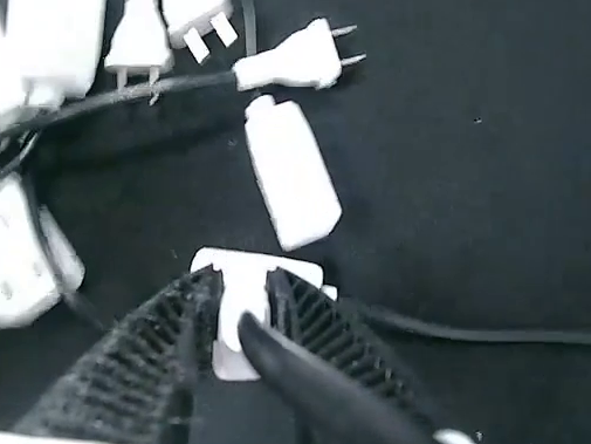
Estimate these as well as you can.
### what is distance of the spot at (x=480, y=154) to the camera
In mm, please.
It's 227 mm away.

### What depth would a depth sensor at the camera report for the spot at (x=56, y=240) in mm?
That's 195 mm.

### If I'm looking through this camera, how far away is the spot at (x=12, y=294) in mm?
Estimated at 187 mm.

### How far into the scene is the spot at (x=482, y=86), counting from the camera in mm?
I'd say 229 mm.

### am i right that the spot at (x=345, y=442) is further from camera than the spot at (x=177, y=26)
no

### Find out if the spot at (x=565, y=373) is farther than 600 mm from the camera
no

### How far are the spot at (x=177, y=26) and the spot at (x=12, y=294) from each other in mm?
Roughly 118 mm.

